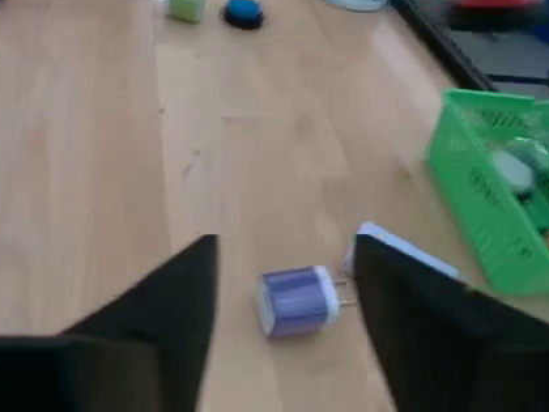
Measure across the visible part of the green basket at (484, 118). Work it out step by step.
Real size: about 12.6 cm
Opposite edges: (543, 101), (543, 292)
Apparent size = 292 - 101 = 191 px
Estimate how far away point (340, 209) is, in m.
0.291
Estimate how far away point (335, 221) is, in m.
0.283
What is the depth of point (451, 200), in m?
0.311
